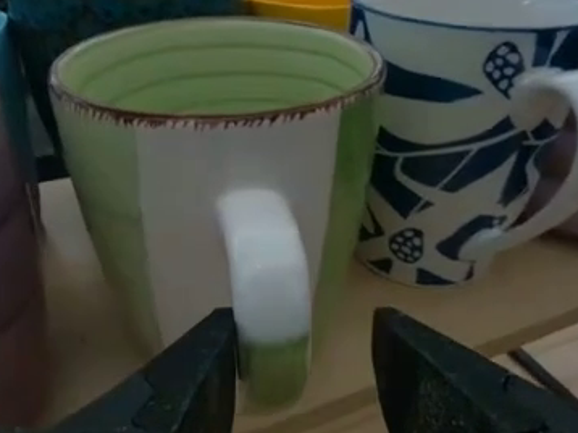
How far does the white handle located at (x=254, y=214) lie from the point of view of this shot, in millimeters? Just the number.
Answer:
113
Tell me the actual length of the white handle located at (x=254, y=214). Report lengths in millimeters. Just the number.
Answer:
47
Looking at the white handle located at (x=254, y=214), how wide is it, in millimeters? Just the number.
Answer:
15
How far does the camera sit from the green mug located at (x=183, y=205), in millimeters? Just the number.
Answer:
120
